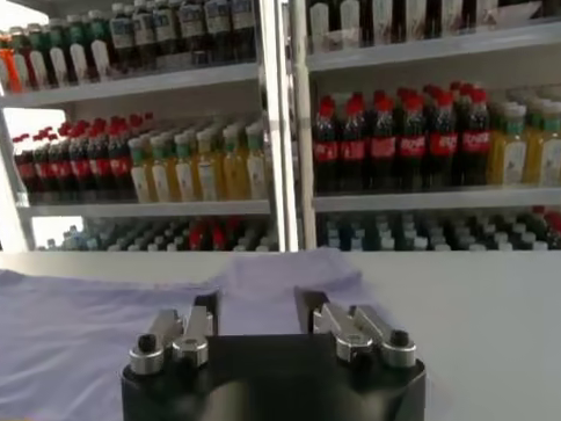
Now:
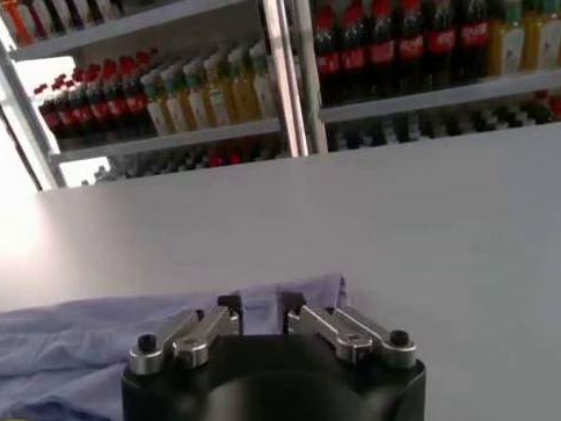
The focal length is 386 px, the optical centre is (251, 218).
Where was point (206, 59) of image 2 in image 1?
[200, 131]
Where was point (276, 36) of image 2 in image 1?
[273, 119]
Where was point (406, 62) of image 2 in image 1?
[406, 160]
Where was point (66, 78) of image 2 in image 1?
[52, 131]
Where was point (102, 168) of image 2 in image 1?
[73, 228]
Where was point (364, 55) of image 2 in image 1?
[364, 148]
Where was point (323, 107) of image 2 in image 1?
[317, 195]
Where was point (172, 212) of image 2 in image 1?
[129, 306]
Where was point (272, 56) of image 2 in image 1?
[269, 137]
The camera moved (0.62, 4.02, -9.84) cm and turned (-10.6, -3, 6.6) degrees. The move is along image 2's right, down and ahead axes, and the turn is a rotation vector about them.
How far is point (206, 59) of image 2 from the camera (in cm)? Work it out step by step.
Match in image 1: (200, 131)
Lens distortion: small
Corrected for the turn = (200, 131) rotated by (10.6, 3, -6.6) degrees = (204, 59)
Disparity in x = 204 − 206 = -2 px, too small to triangulate
Depth by eye ≈ 115.9 cm
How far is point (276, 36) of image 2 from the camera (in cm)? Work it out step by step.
Match in image 1: (273, 119)
Lens distortion: small
Corrected for the turn = (273, 119) rotated by (10.6, 3, -6.6) degrees = (279, 34)
Disparity in x = 279 − 276 = 3 px, too small to triangulate
Depth by eye ≈ 89.9 cm
